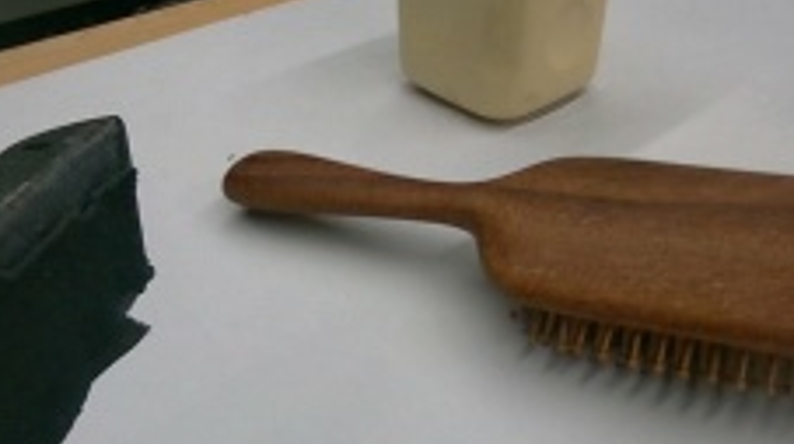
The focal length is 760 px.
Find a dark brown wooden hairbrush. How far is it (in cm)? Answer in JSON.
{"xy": [648, 256], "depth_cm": 21.7}
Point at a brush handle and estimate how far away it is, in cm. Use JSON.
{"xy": [288, 183], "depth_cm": 28.0}
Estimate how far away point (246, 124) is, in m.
0.365
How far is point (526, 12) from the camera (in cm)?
32.8
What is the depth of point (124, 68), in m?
0.420
